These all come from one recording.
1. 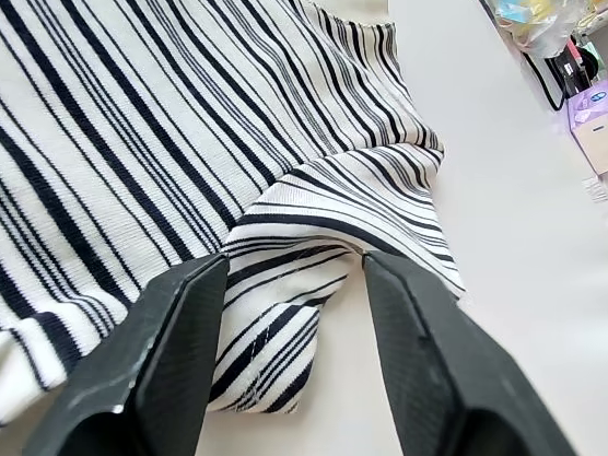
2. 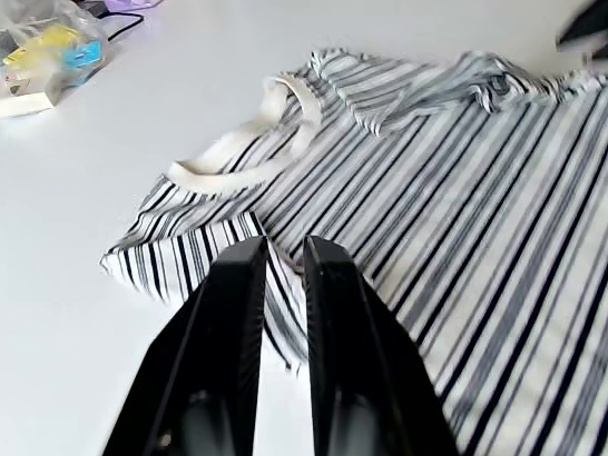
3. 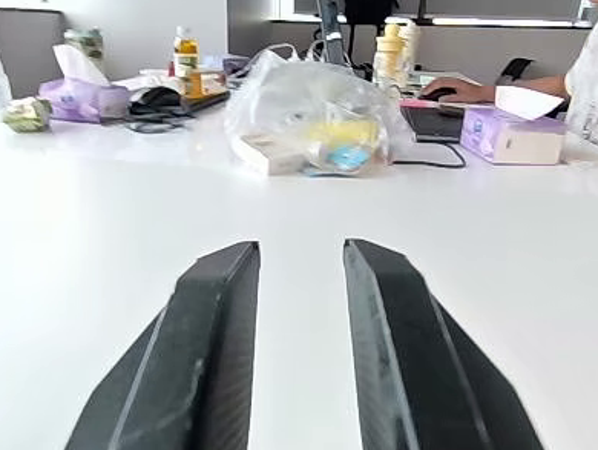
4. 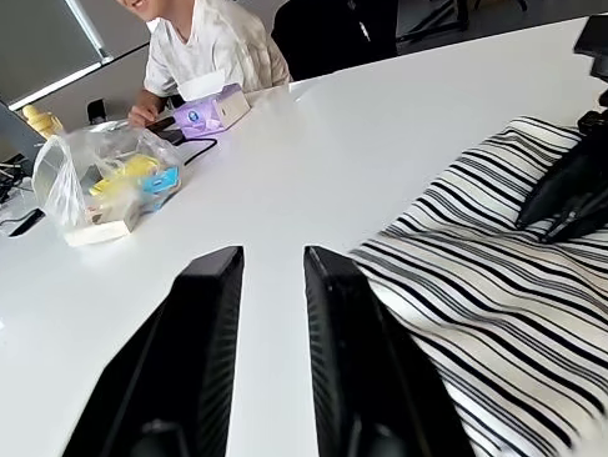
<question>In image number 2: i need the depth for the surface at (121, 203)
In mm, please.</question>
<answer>297 millimetres.</answer>
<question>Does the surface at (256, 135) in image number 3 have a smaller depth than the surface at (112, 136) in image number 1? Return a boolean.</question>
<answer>False</answer>
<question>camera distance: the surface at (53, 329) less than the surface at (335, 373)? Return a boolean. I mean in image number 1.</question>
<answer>True</answer>
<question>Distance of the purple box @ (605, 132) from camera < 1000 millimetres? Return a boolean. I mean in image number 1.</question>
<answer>True</answer>
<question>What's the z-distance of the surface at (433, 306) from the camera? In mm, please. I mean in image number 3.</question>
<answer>70 millimetres.</answer>
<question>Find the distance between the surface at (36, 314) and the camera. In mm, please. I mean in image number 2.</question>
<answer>239 millimetres.</answer>
